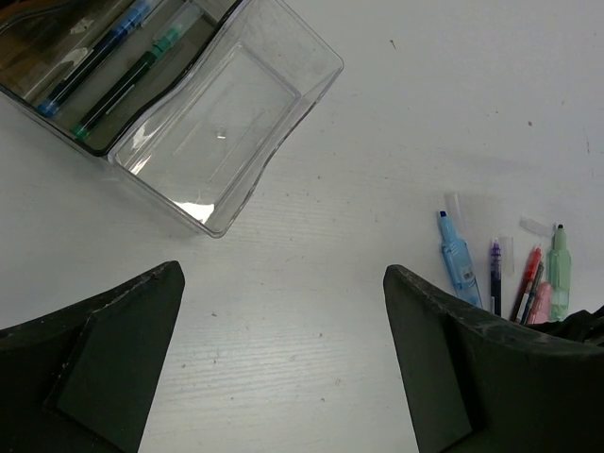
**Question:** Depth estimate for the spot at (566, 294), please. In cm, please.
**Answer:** About 43.0 centimetres from the camera.

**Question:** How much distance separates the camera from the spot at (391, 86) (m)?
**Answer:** Its depth is about 0.365 metres.

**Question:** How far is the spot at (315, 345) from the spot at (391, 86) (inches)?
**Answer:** Looks like 10.2 inches.

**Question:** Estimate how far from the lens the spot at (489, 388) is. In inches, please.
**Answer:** The camera is 2.7 inches from the spot at (489, 388).

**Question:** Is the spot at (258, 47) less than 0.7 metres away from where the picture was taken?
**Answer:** Yes.

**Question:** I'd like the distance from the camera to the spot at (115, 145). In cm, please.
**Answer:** About 21.0 centimetres from the camera.

